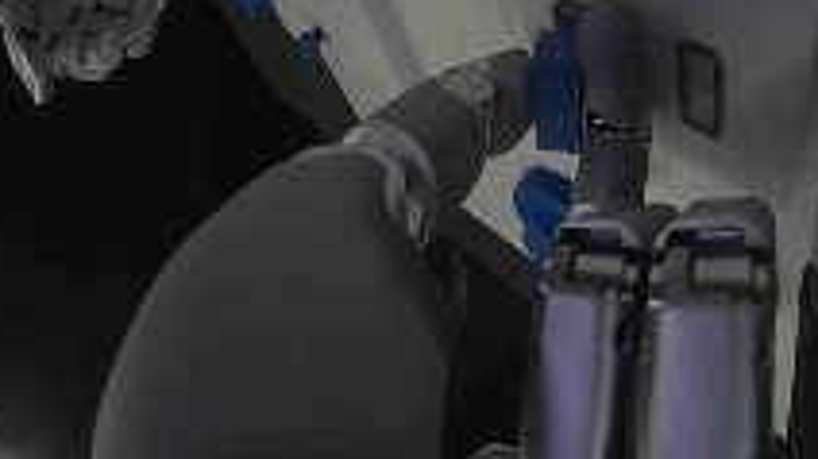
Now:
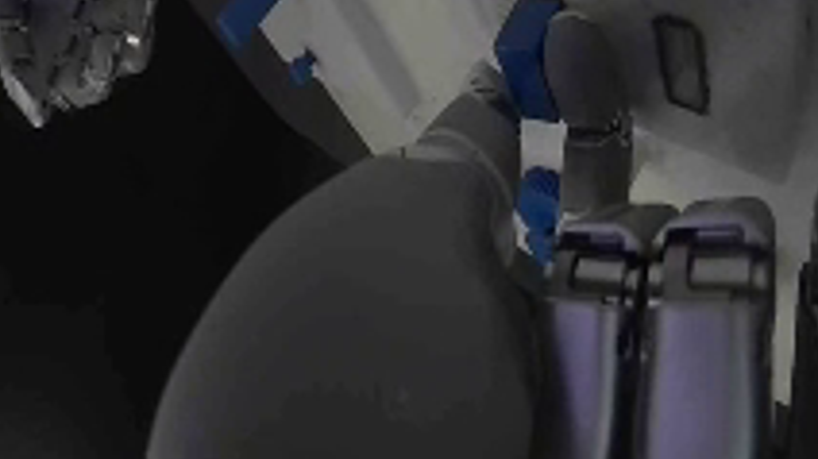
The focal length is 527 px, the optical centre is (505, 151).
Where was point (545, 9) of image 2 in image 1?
[572, 18]
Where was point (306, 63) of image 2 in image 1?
[314, 40]
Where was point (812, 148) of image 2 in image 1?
[813, 178]
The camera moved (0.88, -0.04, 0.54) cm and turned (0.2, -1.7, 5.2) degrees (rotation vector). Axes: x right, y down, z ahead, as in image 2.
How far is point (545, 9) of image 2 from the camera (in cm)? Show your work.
Same point in image 1: (572, 18)
Lens distortion: too large to triangulate
Depth: about 12.3 cm
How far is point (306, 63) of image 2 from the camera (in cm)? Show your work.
Same point in image 1: (314, 40)
Lens distortion: too large to triangulate
Depth: about 28.7 cm
